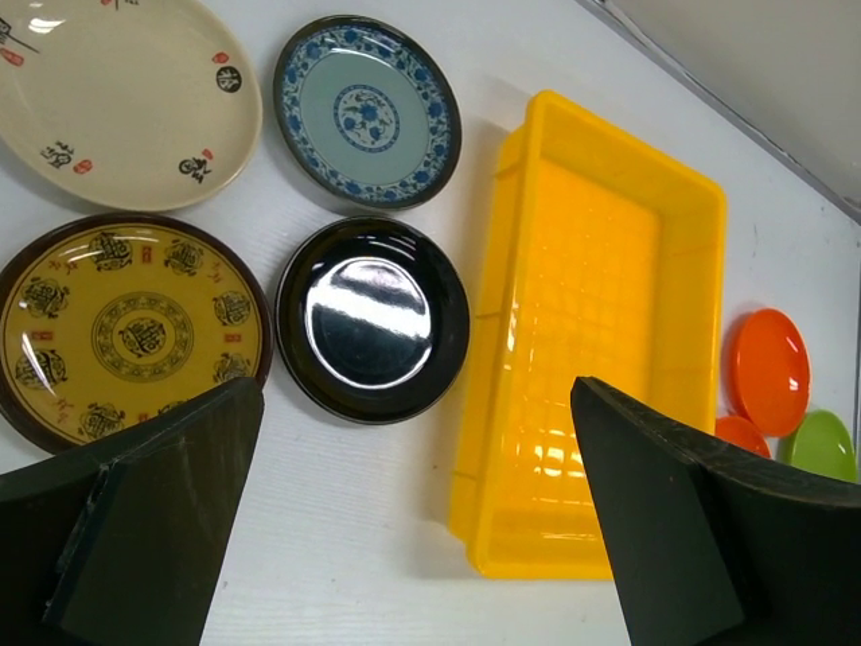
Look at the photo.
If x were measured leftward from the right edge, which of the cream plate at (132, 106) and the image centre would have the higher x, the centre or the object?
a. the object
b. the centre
a. the object
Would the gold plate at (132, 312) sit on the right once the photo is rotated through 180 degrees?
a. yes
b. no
a. yes
